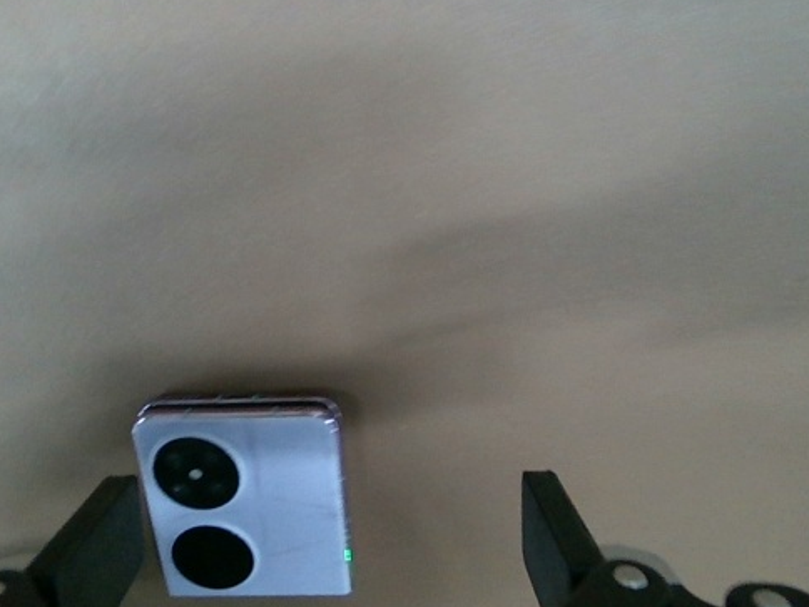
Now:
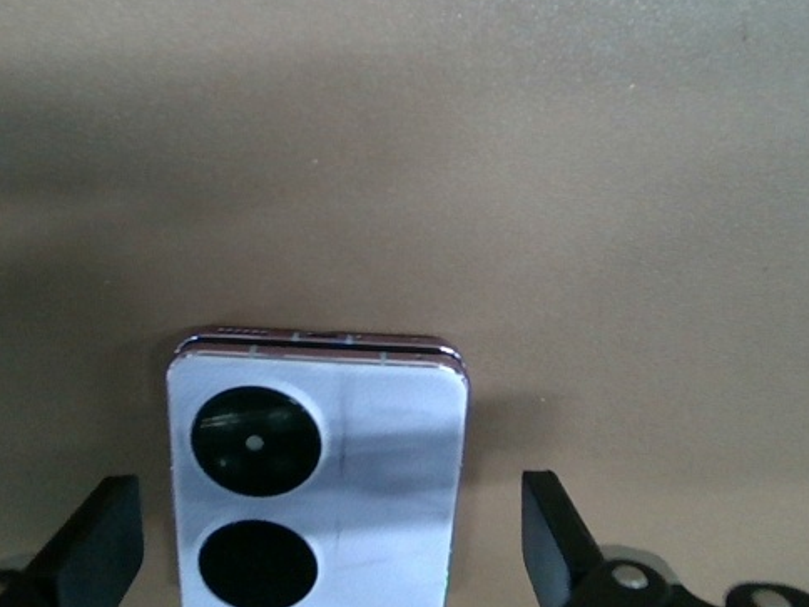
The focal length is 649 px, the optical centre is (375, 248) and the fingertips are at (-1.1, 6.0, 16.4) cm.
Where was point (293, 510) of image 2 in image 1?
[229, 517]
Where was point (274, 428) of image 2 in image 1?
[207, 464]
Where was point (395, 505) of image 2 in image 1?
[299, 510]
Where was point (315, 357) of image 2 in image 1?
[229, 413]
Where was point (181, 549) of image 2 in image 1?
[160, 548]
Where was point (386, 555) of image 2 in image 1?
[300, 545]
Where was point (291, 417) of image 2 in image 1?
[216, 456]
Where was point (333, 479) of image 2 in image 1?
[253, 495]
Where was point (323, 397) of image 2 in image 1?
[236, 441]
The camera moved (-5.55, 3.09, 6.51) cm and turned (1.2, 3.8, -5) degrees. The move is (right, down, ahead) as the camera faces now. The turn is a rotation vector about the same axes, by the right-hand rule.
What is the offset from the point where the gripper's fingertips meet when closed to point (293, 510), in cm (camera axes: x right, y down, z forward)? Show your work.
Match in image 1: (229, 517)
Lens distortion: small
Corrected for the turn = (229, 517) rotated by (-1.2, -3.8, 5) degrees = (157, 522)
Disparity in x = 157 - 293 = -136 px
Pixels from centre = 157 - 375 = -218 px
Depth = (focal length * move right - pixels from centre * move ahead) / disparity = (649 * (-5.55) - (-218) * 6.51) / (-136) = (-3601.95 - (-1419.18)) / (-136) = -2182.77 / (-136) = 16.0 cm
Right of the camera = (x - centre x) * depth / focal length = (293 - 375) * 16.0 / 649 = -2.0 cm
Down from the camera = (y - centre y) * depth / focal length = (510 - 248) * 16.0 / 649 = 6.5 cm
From the fingertips = (right, down, depth) - fingertips = (-2.0, 6.5, 16.0) - (-1.1, 6.0, 16.4) = (-0.9, 0.5, -0.4) cm
Between the fingers? yes
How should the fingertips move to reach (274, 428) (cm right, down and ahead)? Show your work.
Match in image 1: (207, 464)
Lens distortion: small
Corrected for the turn = (207, 464) rotated by (-1.2, -3.8, 5) degrees = (139, 466)
Disparity in x = 139 - 274 = -135 px
Pixels from centre = 139 - 375 = -236 px
Depth = (focal length * move right - pixels from centre * move ahead) / disparity = (649 * (-5.55) - (-236) * 6.51) / (-135) = (-3601.95 - (-1536.36)) / (-135) = -2065.59 / (-135) = 15.3 cm
Right of the camera = (x - centre x) * depth / focal length = (274 - 375) * 15.3 / 649 = -2.4 cm
Down from the camera = (y - centre y) * depth / focal length = (428 - 248) * 15.3 / 649 = 4.2 cm
From the fingertips = (right, down, depth) - fingertips = (-2.4, 4.2, 15.3) - (-1.1, 6.0, 16.4) = (-1.3, -1.8, -1.1) cm
Between the fingers? no
